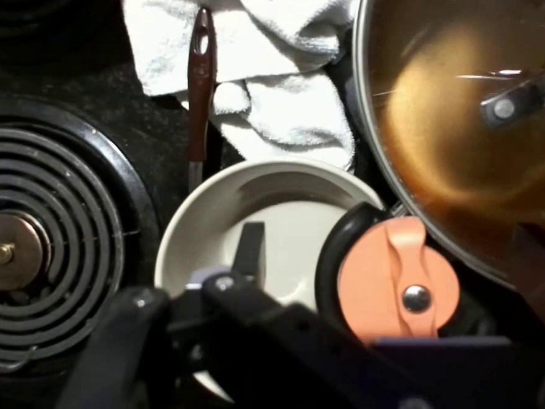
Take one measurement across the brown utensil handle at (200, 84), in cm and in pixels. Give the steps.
Actual size ≈ 9.8 cm
Edge pixels: (195, 161), (206, 8)
Size in the image = √((206 − 195)² + (161 − 8)²) = 153 px
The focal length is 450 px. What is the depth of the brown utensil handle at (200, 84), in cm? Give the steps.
Distance from the camera = focal length × actual size ÷ size in the image = 450 × 9.8 ÷ 153 = 28.8 cm
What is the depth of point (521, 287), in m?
0.151
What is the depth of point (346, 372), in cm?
7.8
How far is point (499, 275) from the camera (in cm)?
21.8
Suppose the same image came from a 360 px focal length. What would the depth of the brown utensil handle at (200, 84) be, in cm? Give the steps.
Distance from the camera = focal length × actual size ÷ size in the image = 360 × 9.8 ÷ 153 = 23.1 cm
